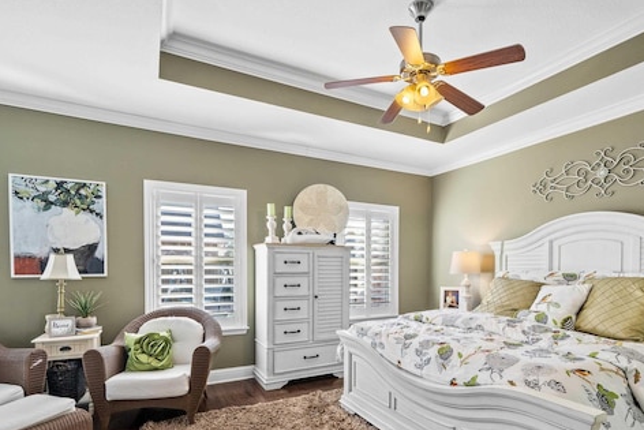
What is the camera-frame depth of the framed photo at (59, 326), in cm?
308.4
